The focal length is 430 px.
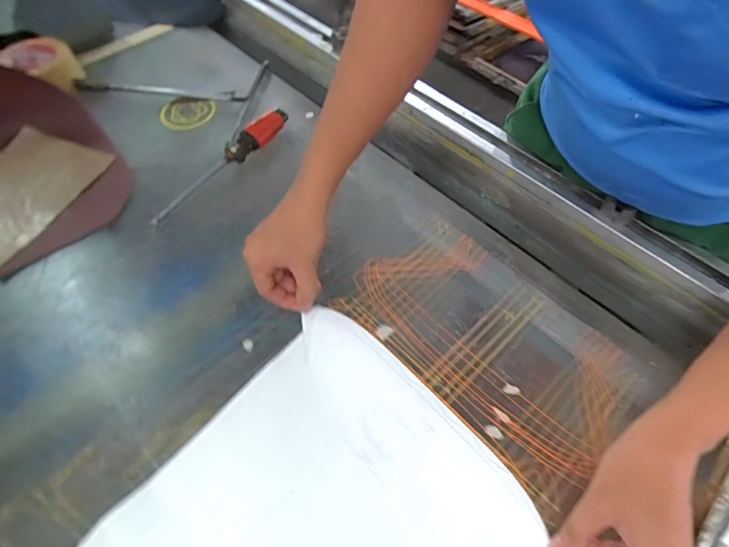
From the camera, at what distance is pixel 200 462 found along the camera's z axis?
0.395m

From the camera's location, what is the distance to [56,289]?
501 mm

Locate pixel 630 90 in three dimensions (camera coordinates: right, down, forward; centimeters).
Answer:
(19.1, -13.1, 29.8)

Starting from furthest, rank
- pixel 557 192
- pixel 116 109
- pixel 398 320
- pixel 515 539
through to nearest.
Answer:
pixel 116 109 → pixel 557 192 → pixel 398 320 → pixel 515 539

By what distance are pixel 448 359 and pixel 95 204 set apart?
1.609ft

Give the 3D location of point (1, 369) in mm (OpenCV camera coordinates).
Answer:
(-361, 96, 458)

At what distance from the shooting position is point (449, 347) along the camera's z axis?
0.448 meters

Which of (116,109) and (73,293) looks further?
(116,109)

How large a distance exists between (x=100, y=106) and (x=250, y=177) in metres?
0.257

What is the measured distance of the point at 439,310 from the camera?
47.1 cm

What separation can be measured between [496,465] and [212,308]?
1.114 ft

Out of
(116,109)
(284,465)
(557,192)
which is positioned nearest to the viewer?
(284,465)

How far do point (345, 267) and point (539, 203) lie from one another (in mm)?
257

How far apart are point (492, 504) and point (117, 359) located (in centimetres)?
40.3

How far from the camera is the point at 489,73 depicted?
148.6 cm

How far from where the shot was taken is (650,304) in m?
0.463

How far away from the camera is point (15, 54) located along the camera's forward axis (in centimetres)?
66.6

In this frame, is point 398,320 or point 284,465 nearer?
point 284,465

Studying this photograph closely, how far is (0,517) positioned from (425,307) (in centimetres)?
41.3

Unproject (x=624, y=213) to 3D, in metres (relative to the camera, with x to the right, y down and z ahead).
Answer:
(0.295, -0.068, 0.470)

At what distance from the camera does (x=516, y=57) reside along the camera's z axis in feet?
5.352

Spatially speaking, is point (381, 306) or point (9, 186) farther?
point (9, 186)

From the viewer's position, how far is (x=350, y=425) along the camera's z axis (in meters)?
0.415
